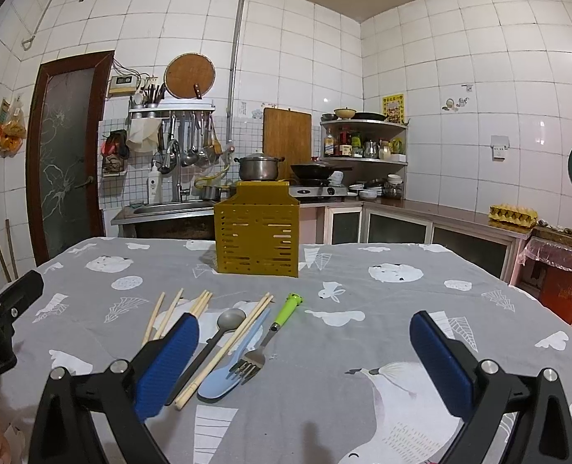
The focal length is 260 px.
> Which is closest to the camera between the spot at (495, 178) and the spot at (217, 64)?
the spot at (495, 178)
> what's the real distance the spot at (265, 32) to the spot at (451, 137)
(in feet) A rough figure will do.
6 feet
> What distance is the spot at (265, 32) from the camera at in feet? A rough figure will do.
5 feet
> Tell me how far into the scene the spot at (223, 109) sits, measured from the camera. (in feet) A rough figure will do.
5 feet
